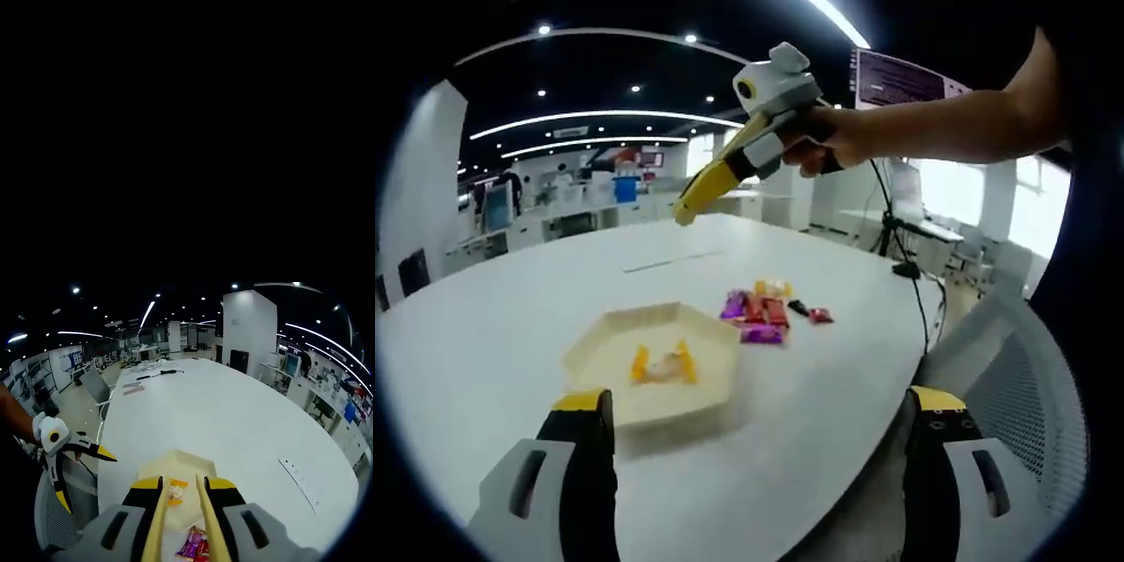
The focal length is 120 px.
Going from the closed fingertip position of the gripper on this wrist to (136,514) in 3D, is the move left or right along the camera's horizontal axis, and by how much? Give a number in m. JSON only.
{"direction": "left", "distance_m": 0.037}

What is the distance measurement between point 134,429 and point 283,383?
3.597 m

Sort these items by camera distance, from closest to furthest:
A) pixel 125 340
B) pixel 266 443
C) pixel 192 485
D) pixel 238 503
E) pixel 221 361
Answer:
1. pixel 238 503
2. pixel 192 485
3. pixel 266 443
4. pixel 221 361
5. pixel 125 340

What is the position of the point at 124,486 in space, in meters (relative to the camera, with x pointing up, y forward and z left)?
(-0.174, 0.277, 0.166)

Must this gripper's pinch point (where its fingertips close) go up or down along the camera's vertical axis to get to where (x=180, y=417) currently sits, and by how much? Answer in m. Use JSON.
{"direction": "up", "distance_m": 0.079}

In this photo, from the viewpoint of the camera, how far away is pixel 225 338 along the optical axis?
2530 millimetres

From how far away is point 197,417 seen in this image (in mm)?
513

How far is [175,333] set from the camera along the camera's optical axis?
4774mm

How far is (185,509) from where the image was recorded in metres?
0.233

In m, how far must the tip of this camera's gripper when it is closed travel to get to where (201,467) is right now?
0.203

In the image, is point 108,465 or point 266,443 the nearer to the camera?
point 108,465

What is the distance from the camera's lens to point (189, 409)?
0.553 metres

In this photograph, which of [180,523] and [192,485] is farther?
[192,485]

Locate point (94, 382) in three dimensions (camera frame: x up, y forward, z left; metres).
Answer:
(0.472, 1.072, 1.027)

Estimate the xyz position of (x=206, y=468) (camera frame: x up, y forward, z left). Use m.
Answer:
(-0.121, 0.311, -0.058)

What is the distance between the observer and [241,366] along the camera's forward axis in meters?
2.242

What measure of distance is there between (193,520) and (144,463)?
21.2 cm

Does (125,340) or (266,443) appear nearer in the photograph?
(266,443)

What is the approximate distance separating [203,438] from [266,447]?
9.34 inches

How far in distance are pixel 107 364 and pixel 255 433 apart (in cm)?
695.7

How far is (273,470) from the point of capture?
0.294 metres

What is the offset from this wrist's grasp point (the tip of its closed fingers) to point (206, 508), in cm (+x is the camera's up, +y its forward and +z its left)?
(0.2, -6.5, -0.2)

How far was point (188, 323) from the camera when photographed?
4559 millimetres

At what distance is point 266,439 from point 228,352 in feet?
9.962

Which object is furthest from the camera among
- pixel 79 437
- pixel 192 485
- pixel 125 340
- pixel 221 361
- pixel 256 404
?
pixel 125 340

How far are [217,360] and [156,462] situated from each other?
11.936 ft

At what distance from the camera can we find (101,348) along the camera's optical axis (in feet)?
14.400
